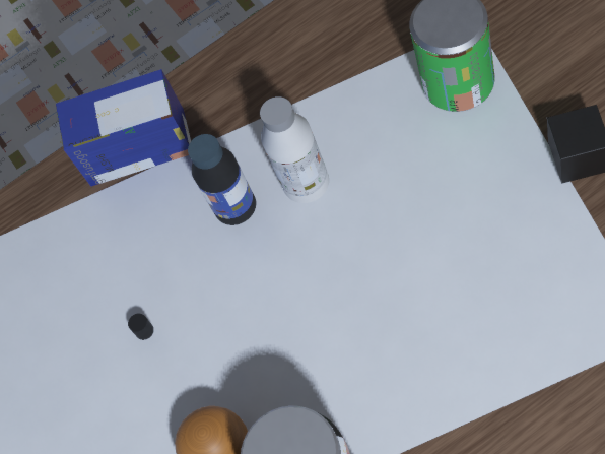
Prompt: What distance is the ball located at [210, 443] from the camera at?
Response: about 106.5 cm

Prompt: How far away from the viewer does the bottle located at [292, 151] sit?
Response: about 114.1 cm

Prompt: Let me know the depth of point [280, 445].
Response: about 98.1 cm

Prompt: depth of point [588, 173]
Response: about 116.9 cm

Prompt: Checking: how far is point [472, 435] from my camera right now?
Response: about 108.7 cm

Prompt: If I'm looking through this camera, how far away is point [348, 234]?
Response: about 120.1 cm

